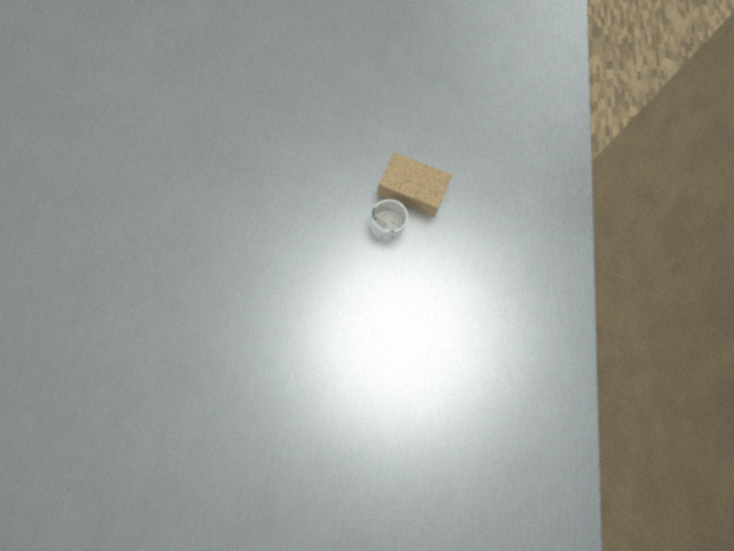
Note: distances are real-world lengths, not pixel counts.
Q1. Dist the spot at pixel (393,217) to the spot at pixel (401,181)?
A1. 4 cm

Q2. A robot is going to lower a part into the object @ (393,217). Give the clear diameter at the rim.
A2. 3 cm

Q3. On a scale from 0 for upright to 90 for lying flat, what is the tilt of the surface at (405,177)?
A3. 90°

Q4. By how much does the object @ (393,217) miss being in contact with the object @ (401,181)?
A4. 1 cm

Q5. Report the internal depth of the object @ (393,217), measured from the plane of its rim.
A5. 2 cm

